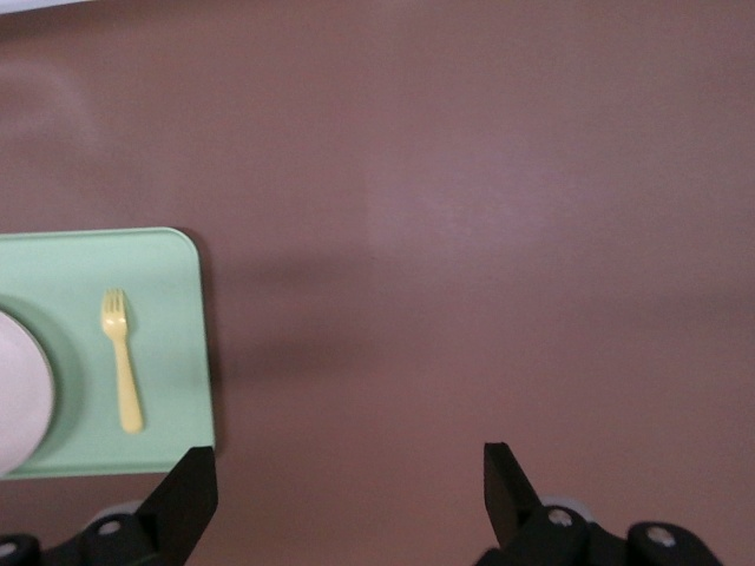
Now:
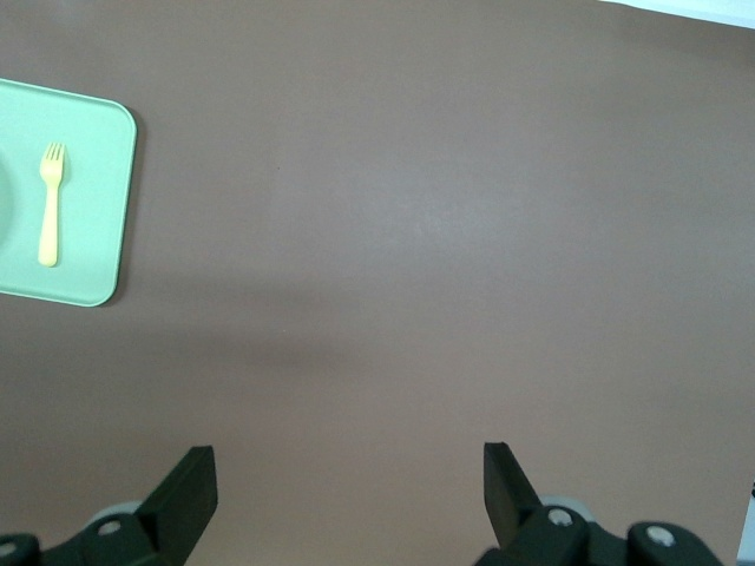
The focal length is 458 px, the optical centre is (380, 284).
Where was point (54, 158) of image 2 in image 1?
[114, 309]
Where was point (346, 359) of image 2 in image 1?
hidden
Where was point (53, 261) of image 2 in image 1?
[139, 425]
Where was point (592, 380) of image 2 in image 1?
out of view
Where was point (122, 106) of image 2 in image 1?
[174, 229]
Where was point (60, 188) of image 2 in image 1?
[128, 340]
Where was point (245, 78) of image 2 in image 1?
[312, 159]
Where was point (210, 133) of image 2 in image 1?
[284, 235]
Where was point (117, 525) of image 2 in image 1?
on the gripper
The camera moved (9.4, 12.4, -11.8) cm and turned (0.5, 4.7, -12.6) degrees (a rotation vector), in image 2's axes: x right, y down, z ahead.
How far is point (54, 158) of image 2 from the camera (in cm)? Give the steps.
Same point in image 1: (114, 309)
Lens distortion: small
Without the rotation = (114, 309) rotated by (-0.5, -4.7, 12.6) degrees = (62, 248)
Disparity in y = 248 - 158 = 90 px
Pixels from centre = 248 - 284 = -36 px
Depth = (focal length * move down - pixels from centre * move ahead) / disparity = (458 * 12.4 - (-36) * (-11.8)) / 90 = (5679.2 - 424.8) / 90 = 5254.4 / 90 = 58.4 cm
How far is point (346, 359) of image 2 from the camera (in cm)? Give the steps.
Same point in image 1: hidden, so can't triangulate
Depth ≈ 62.8 cm
